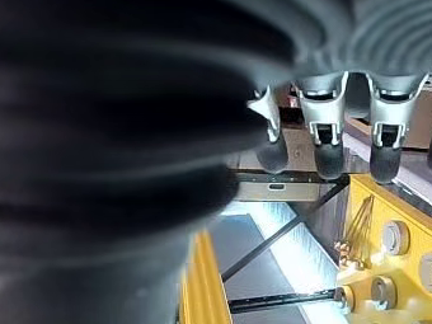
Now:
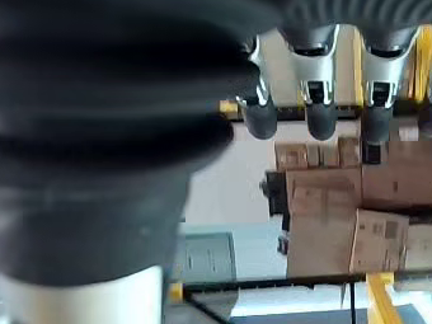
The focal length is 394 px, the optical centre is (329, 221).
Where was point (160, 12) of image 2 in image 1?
on the gripper
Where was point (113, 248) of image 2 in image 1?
on the gripper
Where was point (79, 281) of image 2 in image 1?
on the gripper
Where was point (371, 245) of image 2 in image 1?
hidden
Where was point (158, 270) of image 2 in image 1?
on the gripper
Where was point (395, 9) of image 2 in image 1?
on the gripper
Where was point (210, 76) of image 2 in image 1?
on the gripper
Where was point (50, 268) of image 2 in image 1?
on the gripper
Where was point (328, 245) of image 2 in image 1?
hidden
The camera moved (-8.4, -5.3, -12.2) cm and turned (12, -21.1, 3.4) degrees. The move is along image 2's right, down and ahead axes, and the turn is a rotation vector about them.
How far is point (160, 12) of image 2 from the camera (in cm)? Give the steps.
Match in image 1: it moves with the camera, so can't triangulate
Estimated depth ~ 5.1 cm
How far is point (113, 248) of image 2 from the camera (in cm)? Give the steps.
Match in image 1: it moves with the camera, so can't triangulate
Estimated depth ~ 6.0 cm
